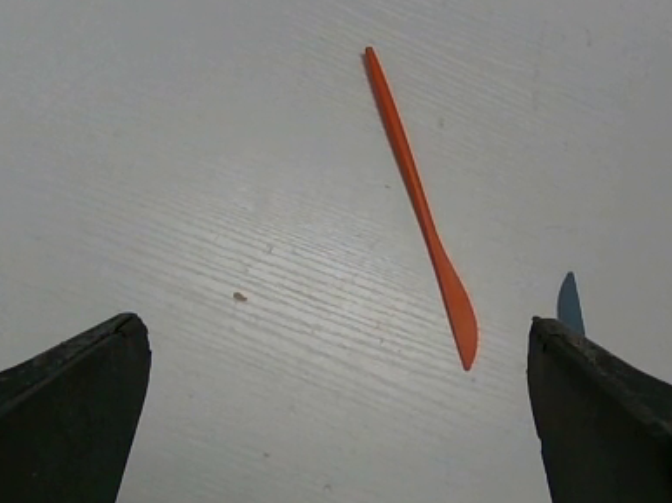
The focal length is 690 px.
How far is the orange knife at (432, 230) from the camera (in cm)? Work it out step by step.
True size ≈ 18.4 cm
Opposite edges: (372, 47), (474, 358)
Size in the image = √((474 - 372)² + (358 - 47)²) = 327 px
Depth = focal length × true size / size in the image = 690 × 18.4 / 327 = 38.8 cm
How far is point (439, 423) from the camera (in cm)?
35.7
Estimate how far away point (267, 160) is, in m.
0.367
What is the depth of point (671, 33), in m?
0.447
